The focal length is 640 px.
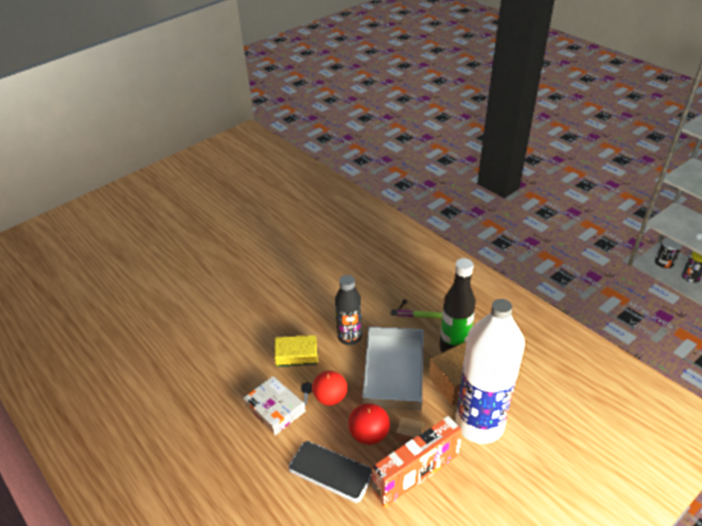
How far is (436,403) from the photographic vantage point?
1.235 meters

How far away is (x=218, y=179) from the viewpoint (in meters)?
1.820

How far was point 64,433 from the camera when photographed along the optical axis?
1201mm

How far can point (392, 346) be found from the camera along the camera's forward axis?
4.392 feet

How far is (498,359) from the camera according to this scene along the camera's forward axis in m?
1.012

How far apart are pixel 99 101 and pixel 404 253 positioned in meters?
0.898

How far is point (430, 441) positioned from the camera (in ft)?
3.524

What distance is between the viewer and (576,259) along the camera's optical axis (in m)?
2.747

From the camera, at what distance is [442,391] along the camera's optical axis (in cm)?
124.3

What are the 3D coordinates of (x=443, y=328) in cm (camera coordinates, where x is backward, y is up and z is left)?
(-128.1, -13.1, -18.3)

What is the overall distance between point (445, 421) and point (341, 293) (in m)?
0.322

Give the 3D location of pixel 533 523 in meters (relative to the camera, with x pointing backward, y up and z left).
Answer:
(-1.054, -0.427, -0.299)

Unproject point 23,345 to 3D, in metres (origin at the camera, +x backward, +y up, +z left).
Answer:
(-1.372, -0.180, 0.717)

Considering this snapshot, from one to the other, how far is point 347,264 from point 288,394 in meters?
0.414

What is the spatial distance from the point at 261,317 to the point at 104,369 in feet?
1.137

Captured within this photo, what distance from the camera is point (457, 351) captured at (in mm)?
1250

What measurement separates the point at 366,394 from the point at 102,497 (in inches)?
20.28
